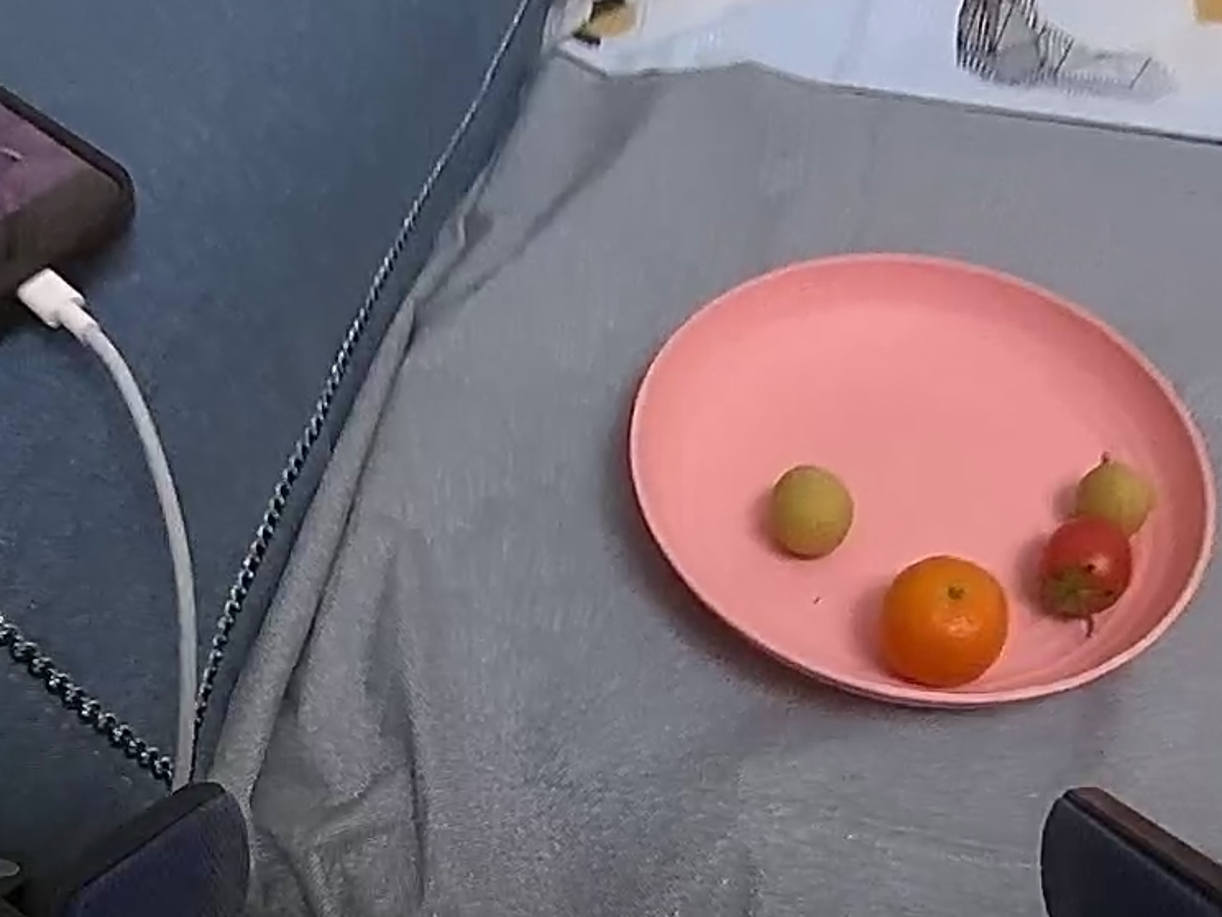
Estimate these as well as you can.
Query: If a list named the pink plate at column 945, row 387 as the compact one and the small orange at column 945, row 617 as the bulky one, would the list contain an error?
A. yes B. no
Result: A
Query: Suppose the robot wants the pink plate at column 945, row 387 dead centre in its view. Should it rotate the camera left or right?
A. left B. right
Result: B
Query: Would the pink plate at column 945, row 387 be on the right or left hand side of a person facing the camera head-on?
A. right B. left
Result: B
